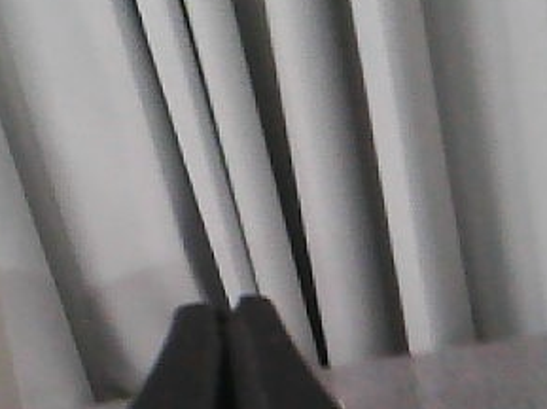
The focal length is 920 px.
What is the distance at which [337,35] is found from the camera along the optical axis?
0.666 metres

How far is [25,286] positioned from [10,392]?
0.693 feet

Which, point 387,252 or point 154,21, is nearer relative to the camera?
point 154,21

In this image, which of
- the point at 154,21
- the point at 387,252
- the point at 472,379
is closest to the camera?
the point at 472,379

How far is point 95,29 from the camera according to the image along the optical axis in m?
0.661

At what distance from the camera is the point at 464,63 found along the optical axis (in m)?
0.665

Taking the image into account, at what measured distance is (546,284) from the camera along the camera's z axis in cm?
67.7

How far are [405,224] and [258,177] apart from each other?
10.8 centimetres

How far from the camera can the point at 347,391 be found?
60.5 cm

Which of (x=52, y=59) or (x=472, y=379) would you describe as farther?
(x=52, y=59)

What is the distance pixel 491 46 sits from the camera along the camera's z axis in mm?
657

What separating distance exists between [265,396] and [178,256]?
1.936 ft

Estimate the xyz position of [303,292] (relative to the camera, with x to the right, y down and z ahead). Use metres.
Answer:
(0.022, 0.063, 0.683)

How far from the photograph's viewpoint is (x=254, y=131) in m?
0.665

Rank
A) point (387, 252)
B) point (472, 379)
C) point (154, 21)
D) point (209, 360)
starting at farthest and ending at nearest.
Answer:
1. point (387, 252)
2. point (154, 21)
3. point (472, 379)
4. point (209, 360)

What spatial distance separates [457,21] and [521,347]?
0.227 m

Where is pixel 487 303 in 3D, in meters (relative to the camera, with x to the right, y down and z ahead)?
(0.155, 0.071, 0.691)

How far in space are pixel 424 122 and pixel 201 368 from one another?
568mm

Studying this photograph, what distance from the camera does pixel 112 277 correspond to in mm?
697

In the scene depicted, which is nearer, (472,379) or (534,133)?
(472,379)

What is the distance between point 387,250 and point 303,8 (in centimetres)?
19.1

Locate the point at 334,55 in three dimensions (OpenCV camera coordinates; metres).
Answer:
(0.044, -0.107, 0.661)

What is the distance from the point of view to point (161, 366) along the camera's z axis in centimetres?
9.6
